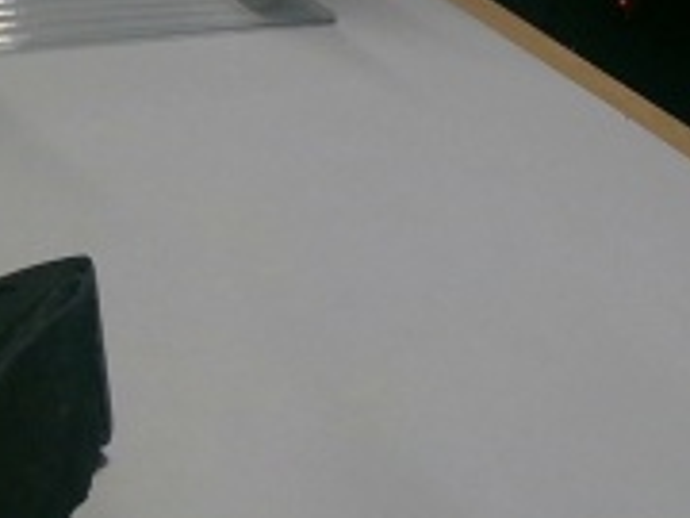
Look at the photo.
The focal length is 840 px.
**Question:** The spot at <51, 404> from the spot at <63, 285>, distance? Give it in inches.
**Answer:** Approximately 0.5 inches.

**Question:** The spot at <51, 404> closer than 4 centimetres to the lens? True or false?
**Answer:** false

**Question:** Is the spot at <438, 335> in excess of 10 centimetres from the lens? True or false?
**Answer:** true

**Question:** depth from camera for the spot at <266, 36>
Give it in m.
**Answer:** The camera is 0.398 metres from the spot at <266, 36>.

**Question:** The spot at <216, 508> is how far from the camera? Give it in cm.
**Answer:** 19.8 centimetres from the camera.

